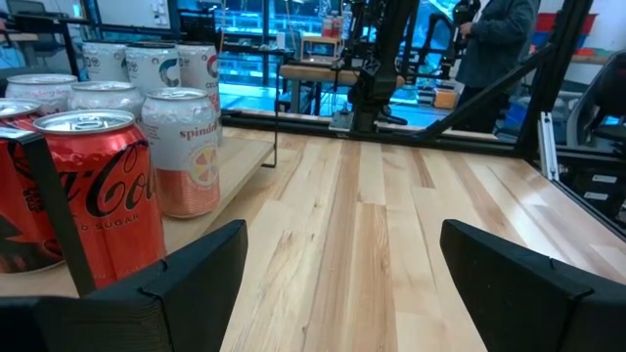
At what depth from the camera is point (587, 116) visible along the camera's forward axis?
2.374 meters

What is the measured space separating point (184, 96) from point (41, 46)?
14.679ft

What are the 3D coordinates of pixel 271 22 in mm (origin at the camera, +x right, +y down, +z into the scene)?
(-536, -1906, 3822)

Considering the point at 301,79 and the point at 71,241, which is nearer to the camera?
the point at 71,241

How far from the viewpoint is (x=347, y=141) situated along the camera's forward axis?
29.68 inches

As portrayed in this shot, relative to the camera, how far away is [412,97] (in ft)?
13.373

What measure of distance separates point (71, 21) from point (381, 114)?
376.0 centimetres

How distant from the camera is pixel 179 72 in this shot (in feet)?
1.295

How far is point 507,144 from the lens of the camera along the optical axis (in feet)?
2.516

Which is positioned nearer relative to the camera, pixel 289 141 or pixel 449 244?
pixel 449 244

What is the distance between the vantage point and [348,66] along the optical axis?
2.220 metres

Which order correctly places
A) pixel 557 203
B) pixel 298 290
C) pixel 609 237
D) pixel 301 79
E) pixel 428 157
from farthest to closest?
pixel 301 79, pixel 428 157, pixel 557 203, pixel 609 237, pixel 298 290

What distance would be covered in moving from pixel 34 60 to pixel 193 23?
170.0 cm

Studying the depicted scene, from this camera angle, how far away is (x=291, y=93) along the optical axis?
7.321 feet

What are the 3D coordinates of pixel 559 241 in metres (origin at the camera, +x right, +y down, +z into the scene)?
(0.332, 0.084, 0.425)

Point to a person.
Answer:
(494,39)

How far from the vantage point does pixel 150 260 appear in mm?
240

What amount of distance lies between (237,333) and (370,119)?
57.8 cm
